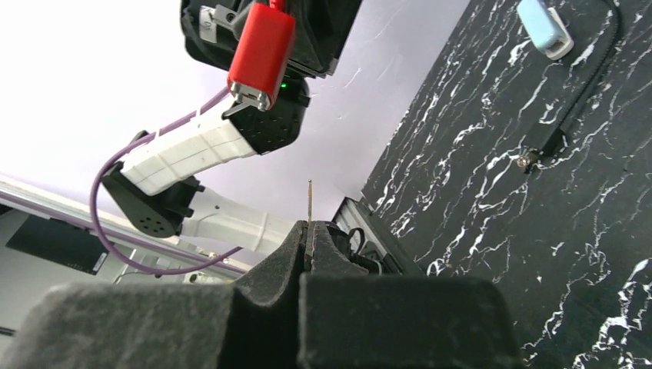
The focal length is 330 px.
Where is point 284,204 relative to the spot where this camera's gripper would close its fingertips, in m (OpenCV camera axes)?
(-0.100, 0.023, 0.697)

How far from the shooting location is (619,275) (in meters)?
0.274

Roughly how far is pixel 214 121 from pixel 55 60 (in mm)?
571

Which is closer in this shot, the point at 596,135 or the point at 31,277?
the point at 596,135

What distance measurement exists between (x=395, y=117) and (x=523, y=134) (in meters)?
0.412

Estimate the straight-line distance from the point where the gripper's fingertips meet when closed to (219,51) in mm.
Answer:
209

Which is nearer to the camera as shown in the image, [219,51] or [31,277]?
[219,51]

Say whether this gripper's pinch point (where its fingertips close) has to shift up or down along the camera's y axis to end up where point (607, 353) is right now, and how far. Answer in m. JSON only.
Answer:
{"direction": "down", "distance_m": 0.112}

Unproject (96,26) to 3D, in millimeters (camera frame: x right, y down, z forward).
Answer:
(-459, -322, 657)

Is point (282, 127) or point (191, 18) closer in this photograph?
point (191, 18)

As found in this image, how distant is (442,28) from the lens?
2.541 feet

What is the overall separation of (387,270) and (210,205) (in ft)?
1.026

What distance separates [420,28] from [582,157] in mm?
543

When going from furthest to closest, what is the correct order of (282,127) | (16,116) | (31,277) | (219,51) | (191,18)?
(31,277) > (16,116) > (282,127) > (219,51) > (191,18)

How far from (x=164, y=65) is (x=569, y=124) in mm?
722

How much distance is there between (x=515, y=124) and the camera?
45.1 centimetres

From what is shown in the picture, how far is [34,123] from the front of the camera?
0.691 meters

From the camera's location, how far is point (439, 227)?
50.5 centimetres

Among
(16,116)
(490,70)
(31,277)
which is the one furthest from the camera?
(31,277)

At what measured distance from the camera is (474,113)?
0.543 meters

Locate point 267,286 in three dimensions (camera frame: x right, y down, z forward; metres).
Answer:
(-0.013, 0.022, 0.075)

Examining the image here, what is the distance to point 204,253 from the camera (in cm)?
80.5

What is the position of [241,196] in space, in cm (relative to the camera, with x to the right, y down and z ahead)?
(-20.9, 2.1, 82.3)

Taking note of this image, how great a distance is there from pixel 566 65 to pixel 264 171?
612mm

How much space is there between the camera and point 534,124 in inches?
15.74

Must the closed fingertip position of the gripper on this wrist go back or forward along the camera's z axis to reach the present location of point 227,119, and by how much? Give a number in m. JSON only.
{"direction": "forward", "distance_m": 0.179}

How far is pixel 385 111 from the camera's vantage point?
32.05 inches
